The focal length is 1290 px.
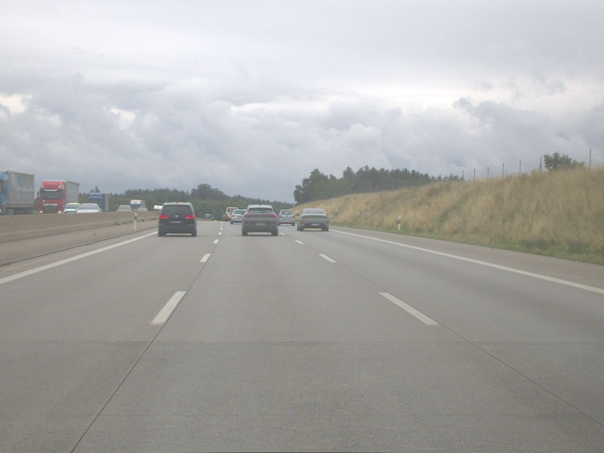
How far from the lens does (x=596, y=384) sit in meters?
11.1

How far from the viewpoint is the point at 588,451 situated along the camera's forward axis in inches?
314

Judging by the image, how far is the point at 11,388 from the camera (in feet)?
34.9

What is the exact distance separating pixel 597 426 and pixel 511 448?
1028mm

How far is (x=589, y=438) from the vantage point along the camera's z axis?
8.48m

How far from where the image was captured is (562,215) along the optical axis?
59.4 m

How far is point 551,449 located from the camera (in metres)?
8.33

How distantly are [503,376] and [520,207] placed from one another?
192 feet

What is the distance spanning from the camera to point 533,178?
75.6 metres

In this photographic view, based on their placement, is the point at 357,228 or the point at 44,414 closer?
the point at 44,414

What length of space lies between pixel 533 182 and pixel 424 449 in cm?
6811

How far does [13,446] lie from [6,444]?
0.25 metres

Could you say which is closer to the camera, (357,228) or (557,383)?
(557,383)

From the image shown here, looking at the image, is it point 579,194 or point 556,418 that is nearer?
point 556,418

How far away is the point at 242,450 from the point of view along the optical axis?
26.6 ft

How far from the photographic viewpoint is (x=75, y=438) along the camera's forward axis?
330 inches

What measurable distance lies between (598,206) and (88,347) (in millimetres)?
43619

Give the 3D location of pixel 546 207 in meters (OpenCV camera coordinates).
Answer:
(12.03, -0.96, 63.91)

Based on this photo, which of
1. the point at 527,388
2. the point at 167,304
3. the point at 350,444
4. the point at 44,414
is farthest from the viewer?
the point at 167,304

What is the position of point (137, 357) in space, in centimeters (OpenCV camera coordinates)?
(-163, 129, 1282)

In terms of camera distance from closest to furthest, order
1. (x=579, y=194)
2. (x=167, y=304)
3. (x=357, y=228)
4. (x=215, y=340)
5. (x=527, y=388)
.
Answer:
(x=527, y=388) → (x=215, y=340) → (x=167, y=304) → (x=579, y=194) → (x=357, y=228)

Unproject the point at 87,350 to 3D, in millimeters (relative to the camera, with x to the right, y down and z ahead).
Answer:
(-2209, 1277, 13316)

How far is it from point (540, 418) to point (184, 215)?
5235cm
